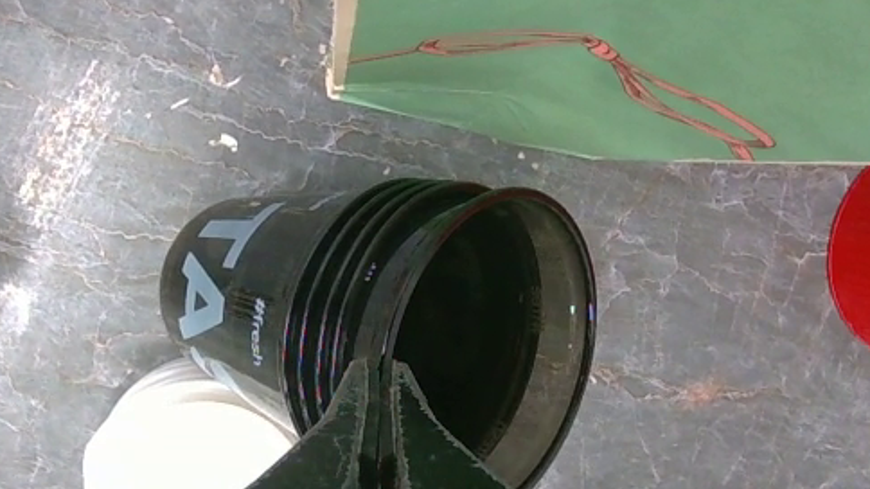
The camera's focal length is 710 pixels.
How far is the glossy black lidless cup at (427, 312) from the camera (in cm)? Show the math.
Real size ~ 13.9 cm
Endpoints: (173, 245), (590, 356)
Size in pixels = sqrt((590 - 173)**2 + (356 - 245)**2) = 432 px
Distance = focal length * real size / size in pixels = 710 * 13.9 / 432 = 22.8 cm
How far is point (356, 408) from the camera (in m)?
0.113
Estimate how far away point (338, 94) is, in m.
0.269
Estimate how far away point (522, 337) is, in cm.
20.6
